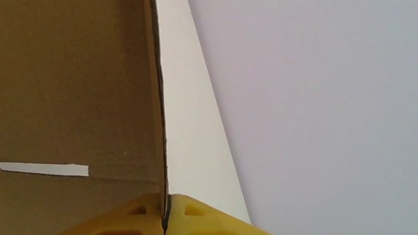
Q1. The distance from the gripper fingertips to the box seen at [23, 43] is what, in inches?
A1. ~3.4 inches

